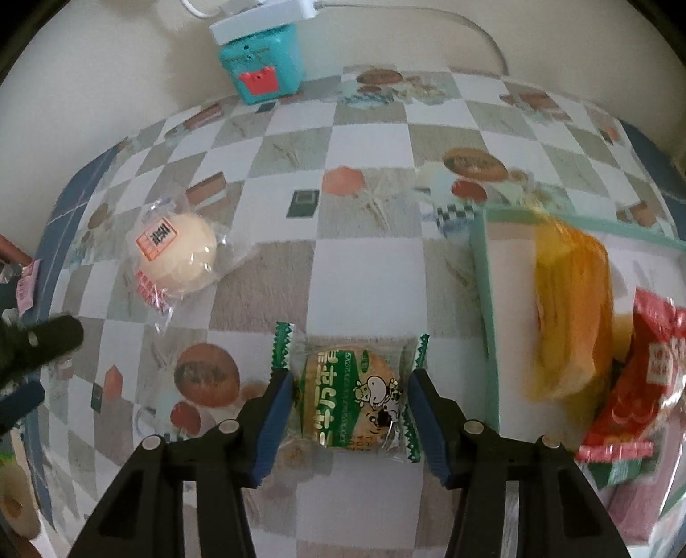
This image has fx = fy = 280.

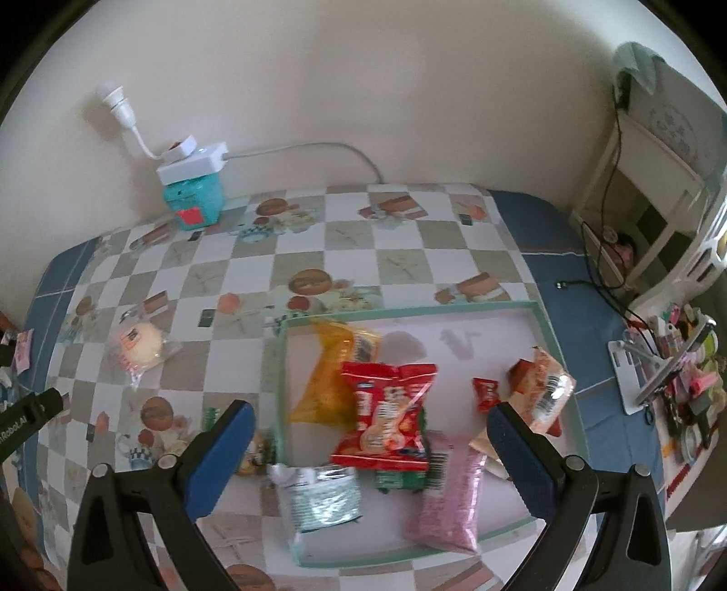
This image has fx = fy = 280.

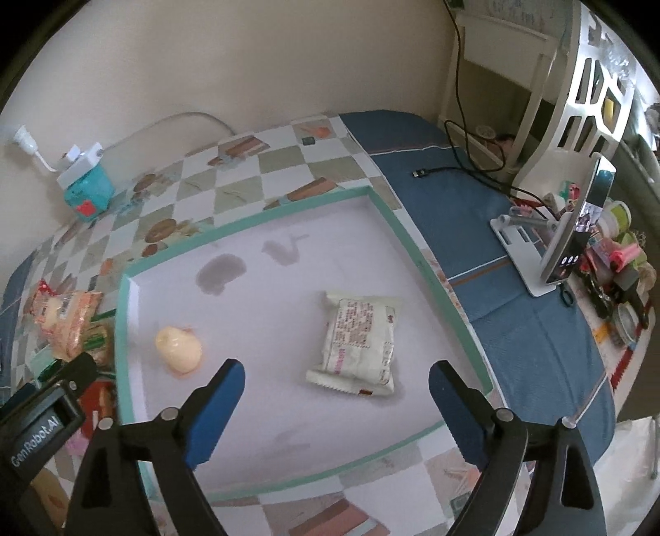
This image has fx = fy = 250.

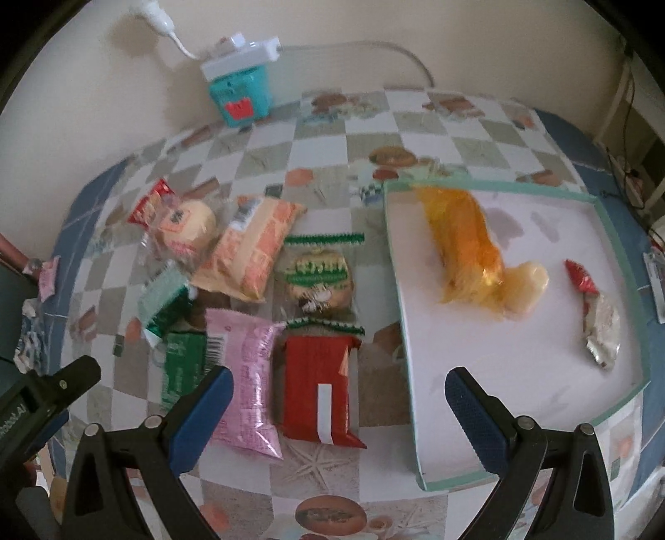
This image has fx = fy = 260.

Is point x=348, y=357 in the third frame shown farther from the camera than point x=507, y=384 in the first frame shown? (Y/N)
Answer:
Y.
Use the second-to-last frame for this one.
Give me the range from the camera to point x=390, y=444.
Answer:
6.5 in.
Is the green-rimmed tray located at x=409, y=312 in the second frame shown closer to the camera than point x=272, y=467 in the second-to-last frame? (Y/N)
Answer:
N.
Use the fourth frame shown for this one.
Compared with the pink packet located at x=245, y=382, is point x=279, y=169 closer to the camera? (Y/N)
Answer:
N.
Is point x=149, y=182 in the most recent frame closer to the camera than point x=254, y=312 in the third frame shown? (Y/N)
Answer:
N.
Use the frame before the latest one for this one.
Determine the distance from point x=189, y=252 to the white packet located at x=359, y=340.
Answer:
7.7 in.
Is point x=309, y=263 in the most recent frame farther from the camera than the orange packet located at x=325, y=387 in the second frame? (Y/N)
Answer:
N.
